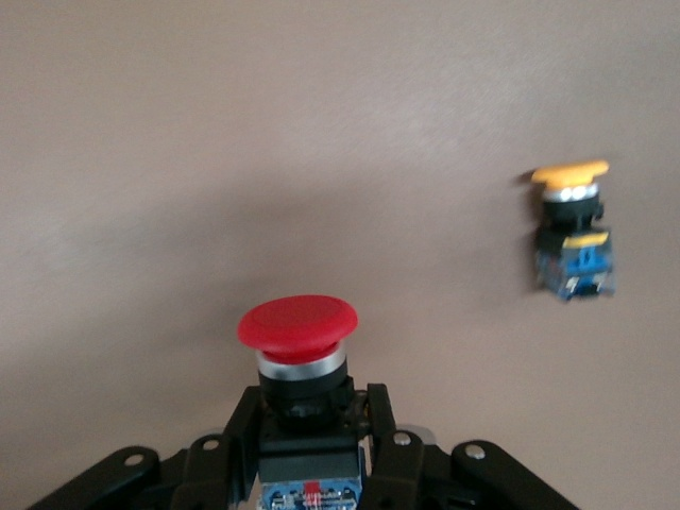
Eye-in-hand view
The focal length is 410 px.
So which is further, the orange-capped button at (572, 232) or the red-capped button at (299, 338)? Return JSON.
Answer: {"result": "orange-capped button"}
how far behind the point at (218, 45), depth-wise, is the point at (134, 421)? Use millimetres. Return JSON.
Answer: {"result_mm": 56}
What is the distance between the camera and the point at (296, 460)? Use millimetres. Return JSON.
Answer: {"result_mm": 128}
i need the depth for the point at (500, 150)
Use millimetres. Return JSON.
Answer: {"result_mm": 255}
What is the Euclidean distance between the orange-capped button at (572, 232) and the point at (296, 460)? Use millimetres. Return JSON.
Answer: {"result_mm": 198}
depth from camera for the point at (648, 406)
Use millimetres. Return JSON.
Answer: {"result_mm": 291}
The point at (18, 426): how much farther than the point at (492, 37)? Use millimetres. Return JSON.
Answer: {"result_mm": 61}
